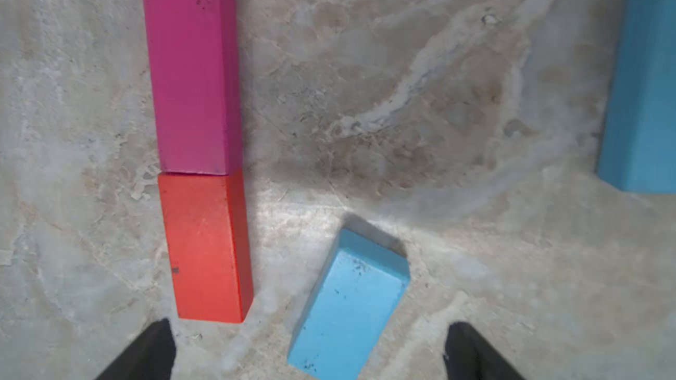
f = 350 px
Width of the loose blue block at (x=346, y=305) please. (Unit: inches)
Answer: Looks like 1.2 inches.
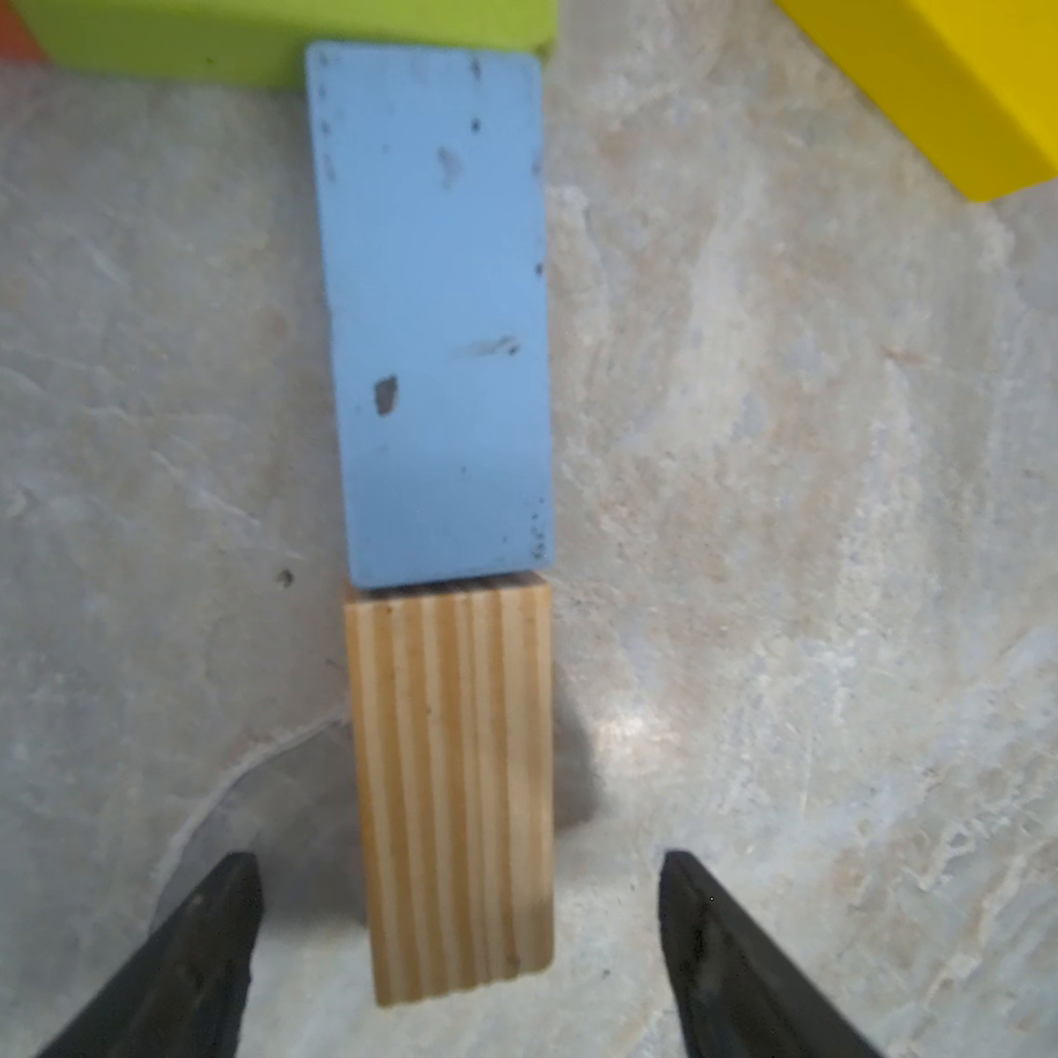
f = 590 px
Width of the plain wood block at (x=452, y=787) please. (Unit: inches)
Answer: Looks like 1.1 inches.
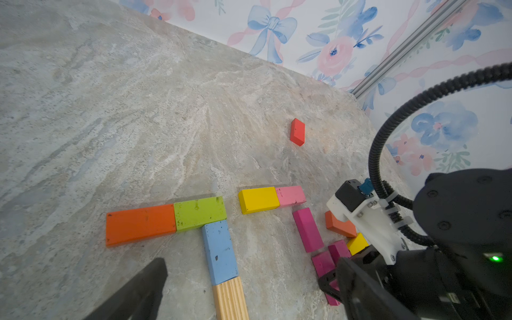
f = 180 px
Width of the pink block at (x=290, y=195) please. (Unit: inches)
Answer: Looks like 1.2 inches.
